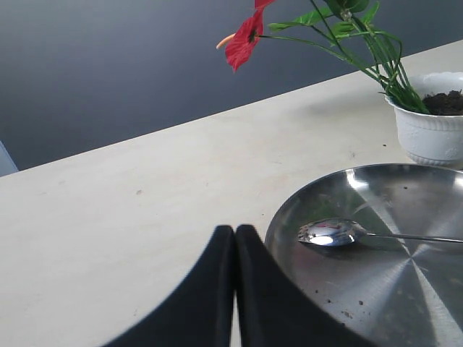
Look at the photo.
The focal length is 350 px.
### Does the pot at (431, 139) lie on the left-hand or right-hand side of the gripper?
right

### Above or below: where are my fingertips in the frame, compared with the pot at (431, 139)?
Below.

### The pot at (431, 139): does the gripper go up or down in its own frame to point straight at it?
down

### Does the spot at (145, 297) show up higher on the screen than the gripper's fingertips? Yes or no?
No.

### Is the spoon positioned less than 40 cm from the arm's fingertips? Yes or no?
Yes.

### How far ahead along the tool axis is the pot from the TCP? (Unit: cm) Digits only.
30

